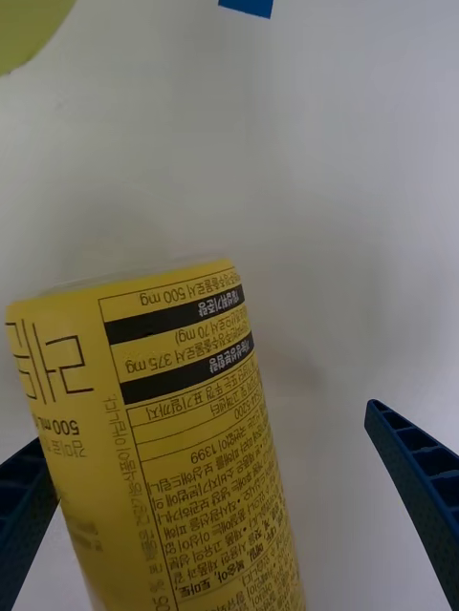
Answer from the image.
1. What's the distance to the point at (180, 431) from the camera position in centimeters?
8.3 centimeters.
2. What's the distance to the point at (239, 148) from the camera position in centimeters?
13.9 centimeters.
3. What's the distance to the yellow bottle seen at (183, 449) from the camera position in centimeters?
8.3 centimeters.
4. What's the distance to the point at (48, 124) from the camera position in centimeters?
13.1 centimeters.
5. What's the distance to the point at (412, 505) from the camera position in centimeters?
10.4 centimeters.
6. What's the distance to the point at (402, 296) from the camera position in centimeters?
15.3 centimeters.
